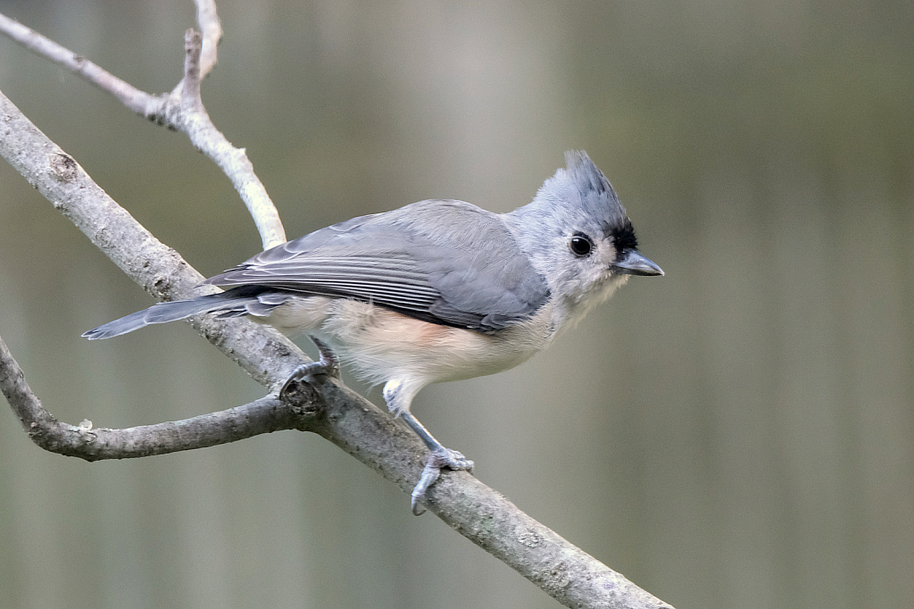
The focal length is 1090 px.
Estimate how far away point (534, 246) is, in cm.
27.2
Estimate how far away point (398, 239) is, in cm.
26.0
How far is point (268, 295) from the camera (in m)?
0.239
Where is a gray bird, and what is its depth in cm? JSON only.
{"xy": [434, 289], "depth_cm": 25.8}
